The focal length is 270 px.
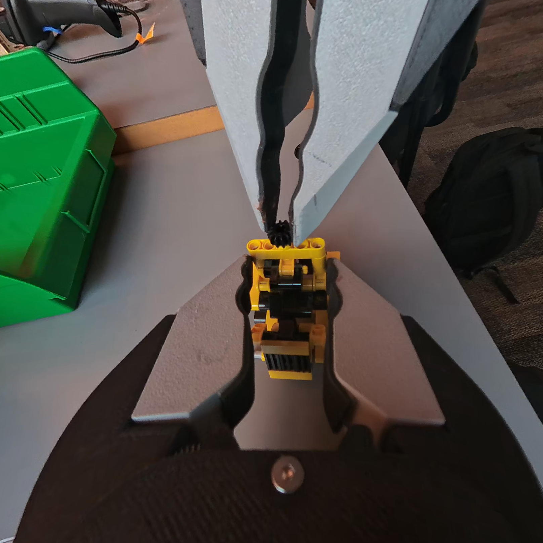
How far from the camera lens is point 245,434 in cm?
14.9

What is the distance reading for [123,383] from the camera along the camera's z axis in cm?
7.2

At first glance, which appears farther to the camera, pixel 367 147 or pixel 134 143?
pixel 134 143

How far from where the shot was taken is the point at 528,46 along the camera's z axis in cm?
160.1

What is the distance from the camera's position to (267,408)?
0.506 ft

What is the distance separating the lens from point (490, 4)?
1.951m

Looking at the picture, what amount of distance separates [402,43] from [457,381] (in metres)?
0.087

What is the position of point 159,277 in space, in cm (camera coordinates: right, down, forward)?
(-8.9, 0.6, 22.4)

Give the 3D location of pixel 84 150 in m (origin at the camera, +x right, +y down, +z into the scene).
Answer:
(-0.160, -0.102, 0.251)

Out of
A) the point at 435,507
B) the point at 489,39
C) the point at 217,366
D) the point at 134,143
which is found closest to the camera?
the point at 435,507

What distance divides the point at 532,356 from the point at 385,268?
928 millimetres

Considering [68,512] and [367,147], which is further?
[367,147]

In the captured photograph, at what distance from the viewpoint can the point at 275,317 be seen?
0.149 m

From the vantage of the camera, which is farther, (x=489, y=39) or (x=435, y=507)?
(x=489, y=39)

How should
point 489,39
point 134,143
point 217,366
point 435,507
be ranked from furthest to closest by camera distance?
point 489,39, point 134,143, point 217,366, point 435,507

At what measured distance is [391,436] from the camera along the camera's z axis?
5.8 cm

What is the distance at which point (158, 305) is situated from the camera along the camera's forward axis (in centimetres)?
21.0

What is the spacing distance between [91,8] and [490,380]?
2.187 feet

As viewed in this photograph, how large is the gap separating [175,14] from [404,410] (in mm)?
663

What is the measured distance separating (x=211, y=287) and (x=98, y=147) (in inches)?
9.65

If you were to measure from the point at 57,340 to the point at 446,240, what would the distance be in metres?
0.887

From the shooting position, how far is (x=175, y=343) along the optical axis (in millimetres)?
83

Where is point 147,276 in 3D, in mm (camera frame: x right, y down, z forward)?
(-99, 6, 227)
